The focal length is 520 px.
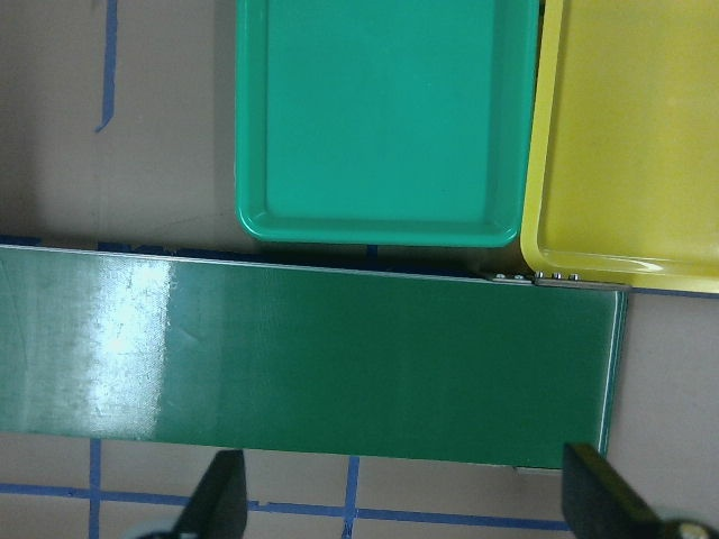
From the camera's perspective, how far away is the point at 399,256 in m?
0.481

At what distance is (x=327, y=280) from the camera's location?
411 millimetres

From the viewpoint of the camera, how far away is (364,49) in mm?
459

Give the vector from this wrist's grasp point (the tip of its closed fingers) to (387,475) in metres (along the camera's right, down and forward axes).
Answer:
(0.012, 0.140, 0.342)

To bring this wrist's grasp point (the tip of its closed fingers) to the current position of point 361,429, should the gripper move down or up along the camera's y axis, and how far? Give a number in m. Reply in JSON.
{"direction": "down", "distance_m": 0.073}

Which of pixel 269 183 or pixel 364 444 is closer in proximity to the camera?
pixel 364 444

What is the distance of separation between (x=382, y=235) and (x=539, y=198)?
0.454ft

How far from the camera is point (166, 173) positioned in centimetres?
47.1

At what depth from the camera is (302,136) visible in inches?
18.36

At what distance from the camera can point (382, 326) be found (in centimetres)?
41.7

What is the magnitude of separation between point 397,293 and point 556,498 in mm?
276

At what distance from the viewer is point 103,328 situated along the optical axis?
41.7 centimetres

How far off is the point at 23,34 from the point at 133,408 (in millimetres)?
341

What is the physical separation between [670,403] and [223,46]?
0.531 m

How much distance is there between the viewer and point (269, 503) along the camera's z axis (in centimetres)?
50.4

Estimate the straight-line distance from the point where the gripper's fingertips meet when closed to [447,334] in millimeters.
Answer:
264

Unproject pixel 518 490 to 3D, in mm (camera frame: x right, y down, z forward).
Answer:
(152, 214, 506)

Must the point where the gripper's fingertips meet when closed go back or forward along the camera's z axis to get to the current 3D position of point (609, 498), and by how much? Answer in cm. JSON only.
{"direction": "back", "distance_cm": 4.3}

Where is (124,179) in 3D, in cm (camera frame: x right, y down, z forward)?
(-21.4, -8.2, 47.1)

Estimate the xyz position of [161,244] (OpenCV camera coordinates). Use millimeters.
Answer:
(-183, -23, 478)

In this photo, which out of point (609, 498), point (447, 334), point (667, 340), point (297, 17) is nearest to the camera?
point (609, 498)

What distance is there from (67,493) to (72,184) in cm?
29.6

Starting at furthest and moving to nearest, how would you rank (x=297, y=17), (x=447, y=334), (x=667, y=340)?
(x=667, y=340) > (x=297, y=17) > (x=447, y=334)

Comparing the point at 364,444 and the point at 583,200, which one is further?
the point at 583,200

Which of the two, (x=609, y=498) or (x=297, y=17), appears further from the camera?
(x=297, y=17)

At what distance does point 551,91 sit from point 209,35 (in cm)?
29.9

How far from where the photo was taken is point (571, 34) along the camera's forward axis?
459 mm
